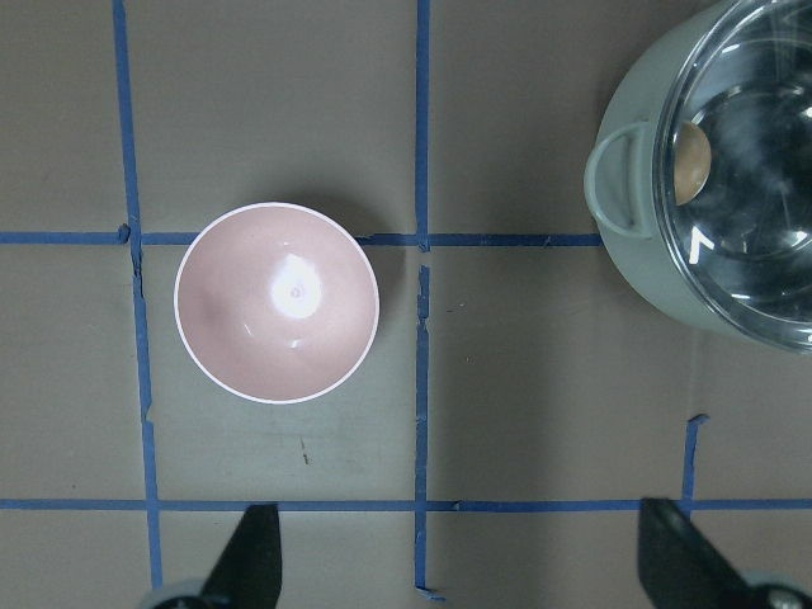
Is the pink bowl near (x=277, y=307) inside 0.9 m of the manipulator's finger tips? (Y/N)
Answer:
Y
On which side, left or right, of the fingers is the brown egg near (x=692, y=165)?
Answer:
right
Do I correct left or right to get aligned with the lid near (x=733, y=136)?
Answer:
right
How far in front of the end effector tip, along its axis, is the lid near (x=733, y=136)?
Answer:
roughly 30.1 cm
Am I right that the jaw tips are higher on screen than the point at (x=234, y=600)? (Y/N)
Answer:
Y
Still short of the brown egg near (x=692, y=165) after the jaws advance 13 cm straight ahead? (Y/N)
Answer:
Y
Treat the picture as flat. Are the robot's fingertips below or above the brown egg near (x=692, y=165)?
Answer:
below
